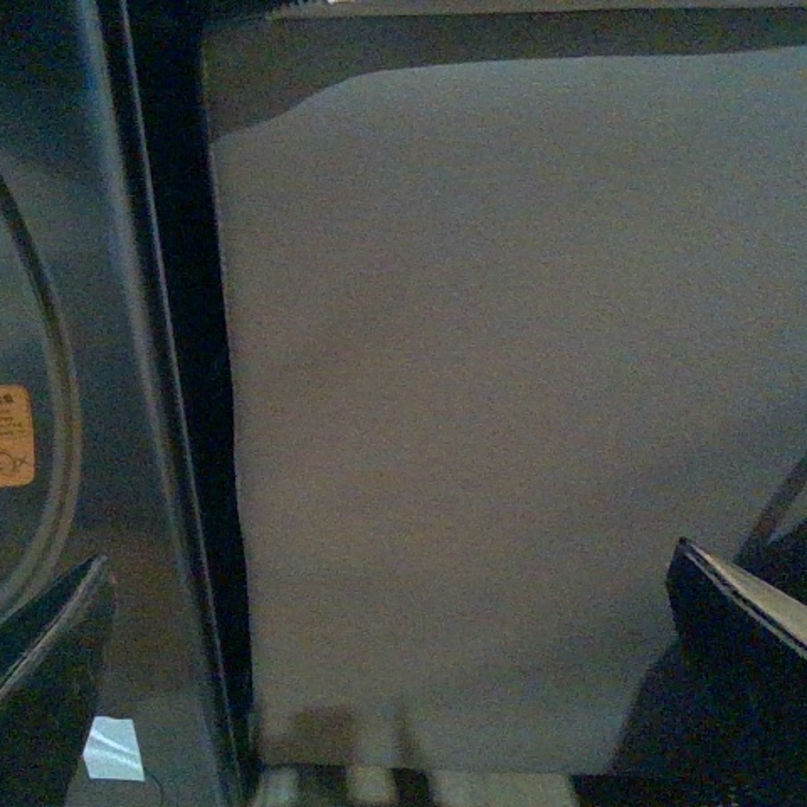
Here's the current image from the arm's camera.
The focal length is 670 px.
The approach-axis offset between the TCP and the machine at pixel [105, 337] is 178mm.
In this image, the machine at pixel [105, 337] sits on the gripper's left.
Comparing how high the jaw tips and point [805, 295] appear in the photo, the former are lower.
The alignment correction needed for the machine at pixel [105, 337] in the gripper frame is 98mm to the left and 42mm down.
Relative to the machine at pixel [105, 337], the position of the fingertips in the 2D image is lower.
